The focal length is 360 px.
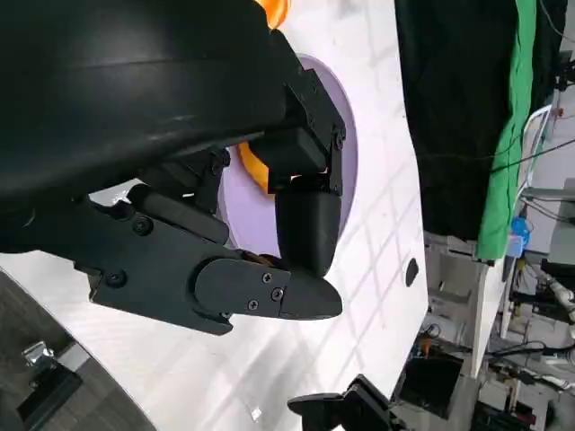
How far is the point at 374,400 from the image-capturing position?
0.31 m
